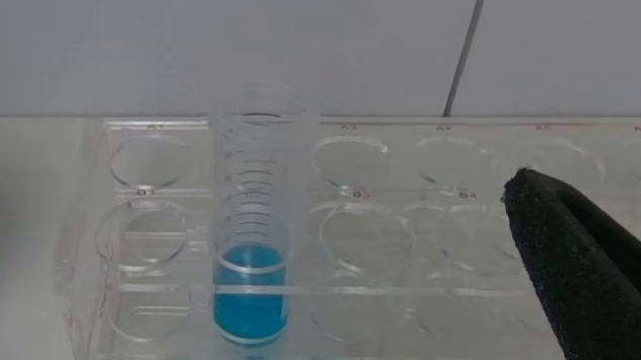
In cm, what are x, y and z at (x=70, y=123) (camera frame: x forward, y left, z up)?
(35.7, 14.3, 3.3)

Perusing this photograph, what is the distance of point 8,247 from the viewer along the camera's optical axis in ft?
0.976

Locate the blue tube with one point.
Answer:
(252, 253)

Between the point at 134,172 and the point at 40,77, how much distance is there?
11.7 centimetres

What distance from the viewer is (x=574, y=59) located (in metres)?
0.369

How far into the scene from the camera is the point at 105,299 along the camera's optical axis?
0.810ft

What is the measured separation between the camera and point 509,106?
0.386 m

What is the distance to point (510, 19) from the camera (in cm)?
34.8

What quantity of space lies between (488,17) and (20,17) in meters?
0.233

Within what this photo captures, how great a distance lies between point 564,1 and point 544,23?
0.043 feet

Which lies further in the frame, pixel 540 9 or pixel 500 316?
pixel 540 9

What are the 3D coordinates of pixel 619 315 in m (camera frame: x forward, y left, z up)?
(0.094, -0.038, -0.018)

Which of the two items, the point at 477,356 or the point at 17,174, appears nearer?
the point at 477,356

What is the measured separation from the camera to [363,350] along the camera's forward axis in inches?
10.64

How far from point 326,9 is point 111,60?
113 mm

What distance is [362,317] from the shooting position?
0.898ft

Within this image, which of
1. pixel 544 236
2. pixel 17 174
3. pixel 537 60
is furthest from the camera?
pixel 537 60

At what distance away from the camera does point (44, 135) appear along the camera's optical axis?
35.1 cm
